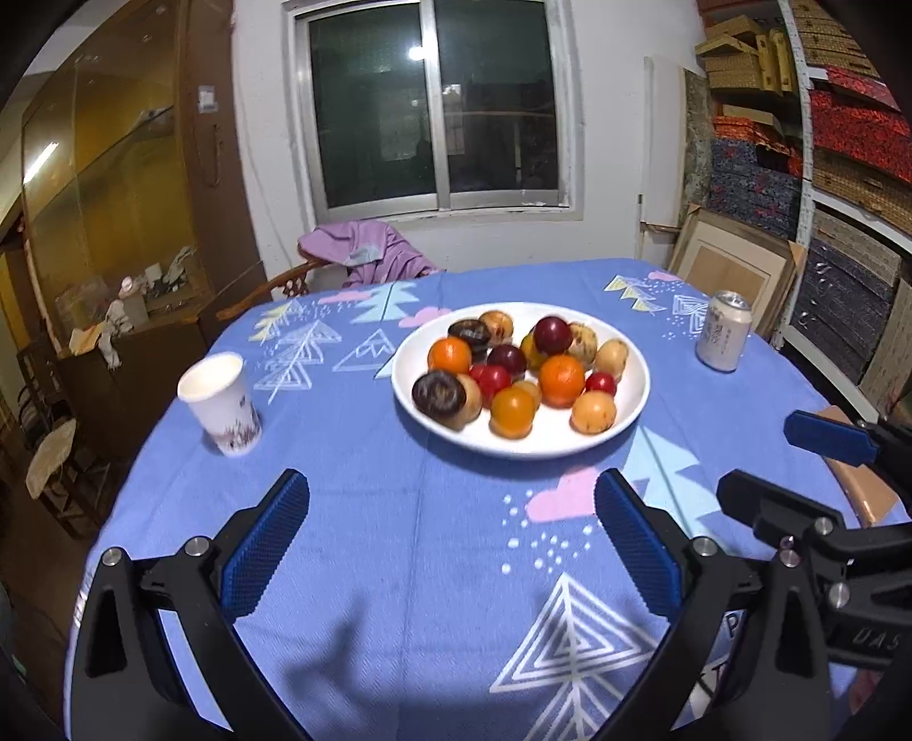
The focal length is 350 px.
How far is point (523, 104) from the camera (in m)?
1.131
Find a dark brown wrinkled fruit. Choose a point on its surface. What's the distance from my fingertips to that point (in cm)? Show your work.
Where the fingertips would meet: pixel (450, 467), depth ≈ 13.1 cm
Dark brown wrinkled fruit: pixel (438, 394), depth ≈ 27.6 cm
Forward = object depth - fingertip depth = 27.6 - 13.1 = 14.5 cm
Right of the fingertips ≈ -0.9 cm
Down from the fingertips ≈ -2.0 cm
Straight-line distance = √(forward² + right² + down²) = √(14.5² + (-0.9)² + (-2.0)²) = 14.7 cm
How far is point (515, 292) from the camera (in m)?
0.545
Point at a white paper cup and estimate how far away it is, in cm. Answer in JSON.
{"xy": [232, 423], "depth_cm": 28.0}
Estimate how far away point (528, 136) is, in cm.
122.2
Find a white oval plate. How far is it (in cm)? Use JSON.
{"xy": [410, 356], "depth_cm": 37.1}
